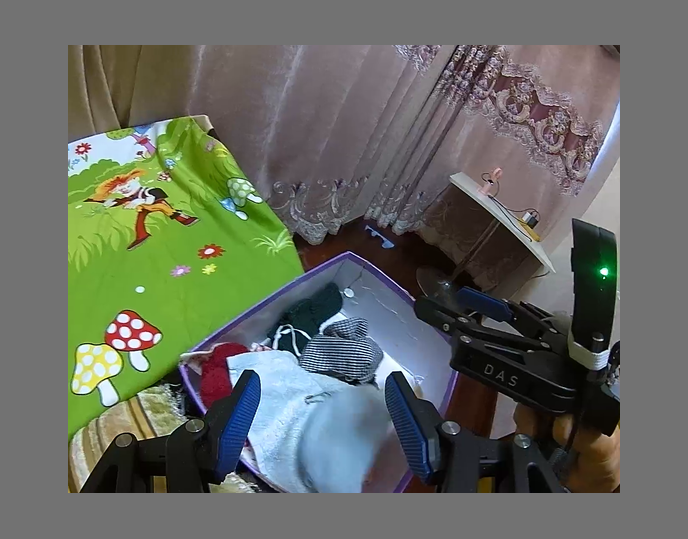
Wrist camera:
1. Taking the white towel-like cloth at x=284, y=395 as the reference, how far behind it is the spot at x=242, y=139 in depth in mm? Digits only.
413
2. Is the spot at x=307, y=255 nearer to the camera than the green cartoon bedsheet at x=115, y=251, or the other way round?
green cartoon bedsheet at x=115, y=251
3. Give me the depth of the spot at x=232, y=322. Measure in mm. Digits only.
238
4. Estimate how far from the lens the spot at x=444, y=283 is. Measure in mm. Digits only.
1627
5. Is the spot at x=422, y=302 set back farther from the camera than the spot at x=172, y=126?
no
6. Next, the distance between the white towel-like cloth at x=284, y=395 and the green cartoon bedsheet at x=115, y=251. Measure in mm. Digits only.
280
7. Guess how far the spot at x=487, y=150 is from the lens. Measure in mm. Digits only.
1350
